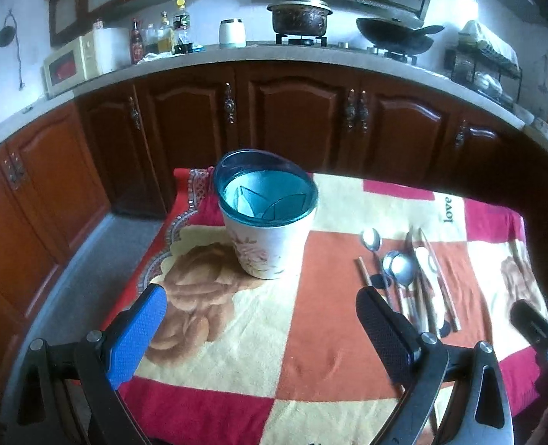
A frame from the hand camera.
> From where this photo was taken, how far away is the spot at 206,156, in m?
Estimated at 0.863 metres.
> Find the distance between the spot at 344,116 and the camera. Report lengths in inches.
Depth: 27.3 inches.
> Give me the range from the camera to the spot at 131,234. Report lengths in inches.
42.7 inches from the camera.
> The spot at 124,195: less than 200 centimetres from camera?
yes
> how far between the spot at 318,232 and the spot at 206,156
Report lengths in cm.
approx 64.0 centimetres
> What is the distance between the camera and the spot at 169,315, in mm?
I'd estimate 272 millimetres.
